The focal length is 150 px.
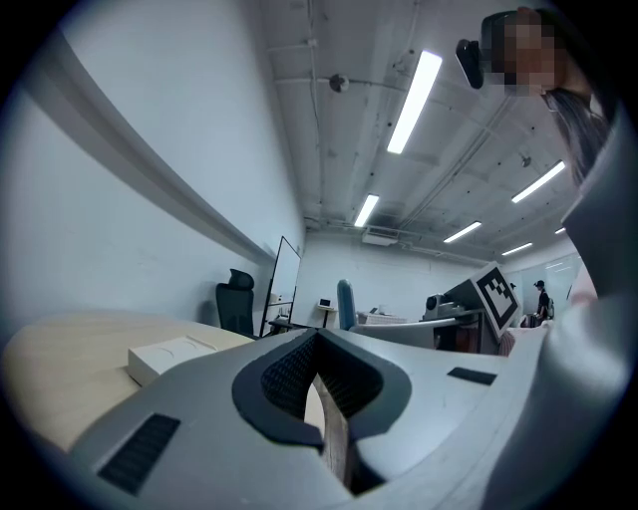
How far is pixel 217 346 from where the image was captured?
0.532m

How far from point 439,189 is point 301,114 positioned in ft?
9.153

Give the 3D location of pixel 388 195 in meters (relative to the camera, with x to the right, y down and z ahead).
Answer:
(1.587, -1.248, 3.053)

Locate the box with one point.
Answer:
(168,358)

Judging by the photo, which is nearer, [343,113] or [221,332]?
[221,332]

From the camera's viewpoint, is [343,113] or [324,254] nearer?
[343,113]

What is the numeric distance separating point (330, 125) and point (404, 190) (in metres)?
2.017

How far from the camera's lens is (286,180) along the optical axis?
7.261 feet

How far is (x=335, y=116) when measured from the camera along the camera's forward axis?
163.2cm

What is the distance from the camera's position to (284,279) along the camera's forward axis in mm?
2125

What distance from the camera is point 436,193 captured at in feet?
8.089

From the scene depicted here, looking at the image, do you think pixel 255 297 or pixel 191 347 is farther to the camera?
pixel 255 297

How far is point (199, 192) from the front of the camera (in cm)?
71.9

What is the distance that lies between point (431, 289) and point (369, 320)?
2678 millimetres

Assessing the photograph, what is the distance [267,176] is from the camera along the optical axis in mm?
1560

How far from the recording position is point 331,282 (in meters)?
4.158

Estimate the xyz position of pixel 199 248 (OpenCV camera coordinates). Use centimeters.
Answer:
(-88.0, -2.3, 96.7)

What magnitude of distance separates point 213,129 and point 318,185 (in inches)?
86.57
